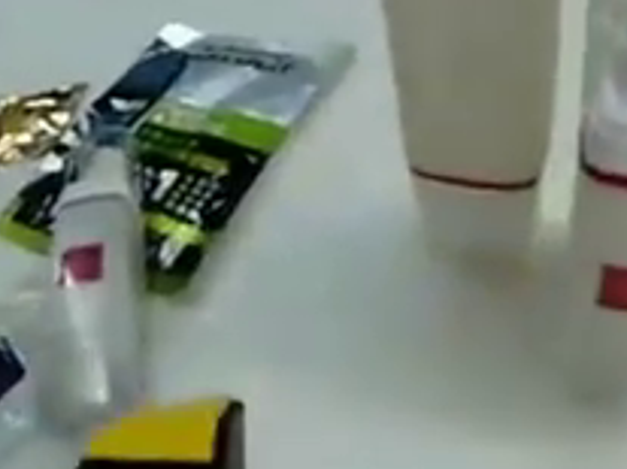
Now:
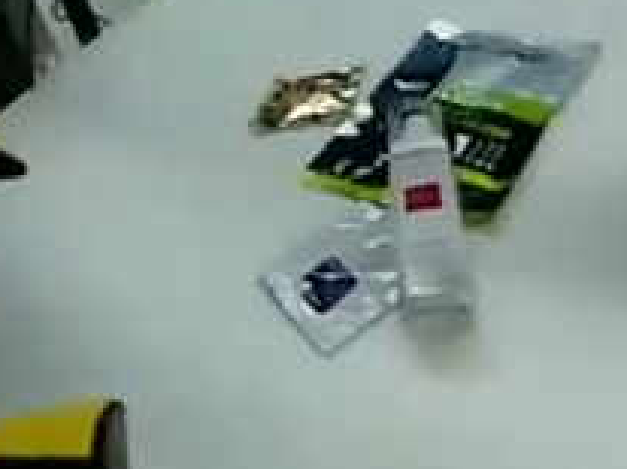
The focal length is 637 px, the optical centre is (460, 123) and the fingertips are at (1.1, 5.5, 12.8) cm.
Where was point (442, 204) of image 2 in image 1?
[104, 275]
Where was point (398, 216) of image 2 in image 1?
[56, 290]
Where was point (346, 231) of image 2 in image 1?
[24, 303]
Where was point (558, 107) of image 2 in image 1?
[292, 129]
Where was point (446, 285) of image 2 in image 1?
[110, 390]
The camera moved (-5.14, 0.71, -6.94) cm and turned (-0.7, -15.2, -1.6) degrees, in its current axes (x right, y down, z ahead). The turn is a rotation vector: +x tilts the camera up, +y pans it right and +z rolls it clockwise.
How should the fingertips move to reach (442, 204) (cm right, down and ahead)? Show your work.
Match in image 1: (104, 275)
Lens distortion: too large to triangulate
Estimated depth ≈ 25.0 cm
Right of the camera = (x - centre x) · depth / focal length = (442 - 460) · 25.0 / 637 = -0.7 cm
Down from the camera = (y - centre y) · depth / focal length = (204 - 123) · 25.0 / 637 = 3.2 cm
From the fingertips = (right, down, depth) - fingertips = (-0.7, 3.2, 25.0) - (1.1, 5.5, 12.8) = (-1.8, -2.3, 12.2) cm
Between the fingers? no
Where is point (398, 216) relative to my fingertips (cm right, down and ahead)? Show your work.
Match in image 1: (56, 290)
Lens distortion: too large to triangulate
Estimated depth ≈ 25.0 cm
Right of the camera = (x - centre x) · depth / focal length = (398 - 460) · 25.0 / 637 = -2.4 cm
Down from the camera = (y - centre y) · depth / focal length = (216 - 123) · 25.0 / 637 = 3.6 cm
From the fingertips = (right, down, depth) - fingertips = (-2.4, 3.6, 25.0) - (1.1, 5.5, 12.8) = (-3.5, -1.9, 12.2) cm
Between the fingers? no
